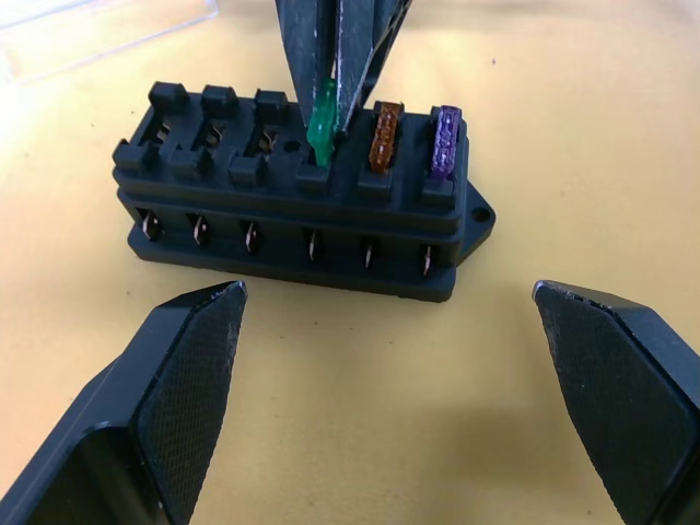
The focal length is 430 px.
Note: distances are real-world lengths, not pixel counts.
[request] how far the spot at [263, 144] from the spot at [331, 397]
Reply in plain English.
[reply] The distance from the spot at [263, 144] to the spot at [331, 397] is 6.8 cm.
[request] Need to know if the spot at [626, 340] is further from the camera than the spot at [479, 403]. (Y/N)
[reply] N.
[request] depth from camera for the spot at [448, 254]
Reply in plain English.
[reply] From the lens, the spot at [448, 254] is about 10.6 cm away.
[request] How far back from the lens is the spot at [263, 144]? Reply in plain English.
[reply] From where the picture was taken, the spot at [263, 144] is about 11.5 cm away.
